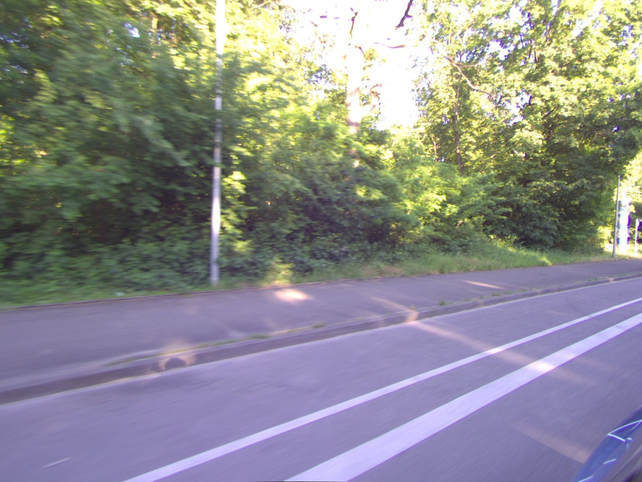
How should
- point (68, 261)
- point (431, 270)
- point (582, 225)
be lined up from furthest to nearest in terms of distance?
point (582, 225)
point (431, 270)
point (68, 261)

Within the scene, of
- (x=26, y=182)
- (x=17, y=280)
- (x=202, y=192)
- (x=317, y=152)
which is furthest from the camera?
(x=317, y=152)

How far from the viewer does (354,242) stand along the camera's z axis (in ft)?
46.6

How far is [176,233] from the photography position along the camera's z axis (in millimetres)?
9429

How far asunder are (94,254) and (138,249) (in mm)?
1096

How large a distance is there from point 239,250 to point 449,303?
5.41m

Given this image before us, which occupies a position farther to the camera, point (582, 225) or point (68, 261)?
point (582, 225)

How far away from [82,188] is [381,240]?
1046 cm

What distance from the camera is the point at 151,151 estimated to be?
308 inches

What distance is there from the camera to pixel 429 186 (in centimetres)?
1733

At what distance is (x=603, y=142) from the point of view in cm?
2710

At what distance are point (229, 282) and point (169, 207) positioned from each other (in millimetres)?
3082

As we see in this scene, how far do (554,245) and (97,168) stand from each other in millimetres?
29506

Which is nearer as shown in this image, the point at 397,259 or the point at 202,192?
the point at 202,192

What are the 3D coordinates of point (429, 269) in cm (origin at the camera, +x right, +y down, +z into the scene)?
(385, 98, 1451)

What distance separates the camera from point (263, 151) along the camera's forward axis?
11.1 m

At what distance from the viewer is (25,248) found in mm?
8098

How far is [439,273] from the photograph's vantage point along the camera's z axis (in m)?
14.3

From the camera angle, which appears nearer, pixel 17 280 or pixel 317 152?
pixel 17 280

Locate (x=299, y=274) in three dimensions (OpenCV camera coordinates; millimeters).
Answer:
(-636, 958, 11678)

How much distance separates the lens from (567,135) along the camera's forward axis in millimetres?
24100

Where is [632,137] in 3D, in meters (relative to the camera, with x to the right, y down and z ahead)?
(16.09, -5.17, 21.46)

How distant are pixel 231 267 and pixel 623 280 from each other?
1540 cm
